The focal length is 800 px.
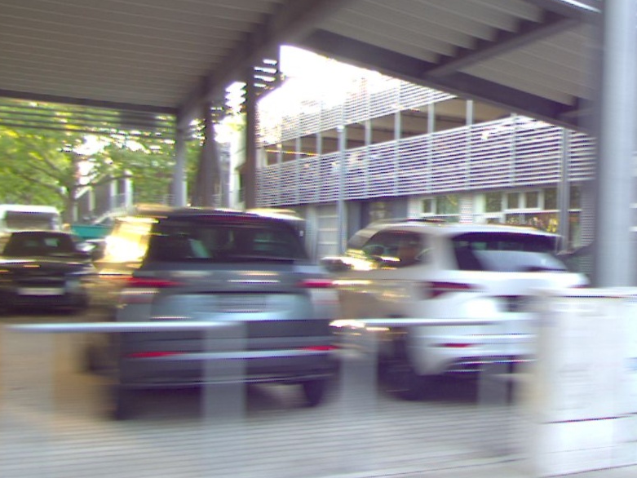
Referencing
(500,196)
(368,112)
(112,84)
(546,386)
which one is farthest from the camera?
(368,112)

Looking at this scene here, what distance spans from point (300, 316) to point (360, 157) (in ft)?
113

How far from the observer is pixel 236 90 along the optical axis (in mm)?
19311

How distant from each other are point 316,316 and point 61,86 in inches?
769

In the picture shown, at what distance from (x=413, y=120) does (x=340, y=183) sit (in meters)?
4.69

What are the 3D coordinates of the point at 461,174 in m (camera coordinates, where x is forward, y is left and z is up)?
(28.41, -5.07, 2.22)

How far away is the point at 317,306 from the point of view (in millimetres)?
6261

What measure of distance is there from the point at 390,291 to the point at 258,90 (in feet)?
36.2

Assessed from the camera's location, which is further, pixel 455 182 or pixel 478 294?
pixel 455 182

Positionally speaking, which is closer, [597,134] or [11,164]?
[597,134]

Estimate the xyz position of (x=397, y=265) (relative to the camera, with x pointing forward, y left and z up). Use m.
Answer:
(7.40, -0.73, -0.23)

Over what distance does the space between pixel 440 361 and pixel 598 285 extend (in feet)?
6.10

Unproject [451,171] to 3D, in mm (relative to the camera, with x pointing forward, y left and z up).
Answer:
(28748, -4757, 2343)

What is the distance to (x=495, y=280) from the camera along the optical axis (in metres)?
6.68

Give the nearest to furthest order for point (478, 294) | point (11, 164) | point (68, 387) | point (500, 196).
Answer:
point (478, 294), point (68, 387), point (500, 196), point (11, 164)

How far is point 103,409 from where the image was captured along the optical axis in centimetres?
616

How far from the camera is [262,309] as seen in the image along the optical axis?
6.08m

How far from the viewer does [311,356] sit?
6.19m

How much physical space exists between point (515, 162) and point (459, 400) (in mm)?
19009

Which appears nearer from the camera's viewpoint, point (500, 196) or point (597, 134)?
point (597, 134)

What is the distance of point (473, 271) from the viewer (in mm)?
6691

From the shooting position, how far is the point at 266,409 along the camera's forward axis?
21.7ft

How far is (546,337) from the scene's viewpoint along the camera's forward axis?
15.4ft
